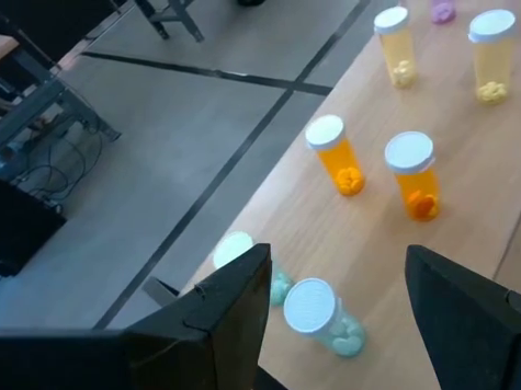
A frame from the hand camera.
With depth held fixed, what translation aligns the gripper with the white cap near (491, 26)? Tell me briefly. About 10.3 centimetres right and 8.2 centimetres up.
With depth held fixed, what translation aligns the gripper with the yellow medicine bottle near (326, 138)? Tell me briefly. About 0.2 centimetres left and 1.5 centimetres up.
How far ahead, along the approach direction, is the yellow medicine bottle near (326, 138) from the gripper fingers? Tell me briefly. It's 12.9 centimetres.
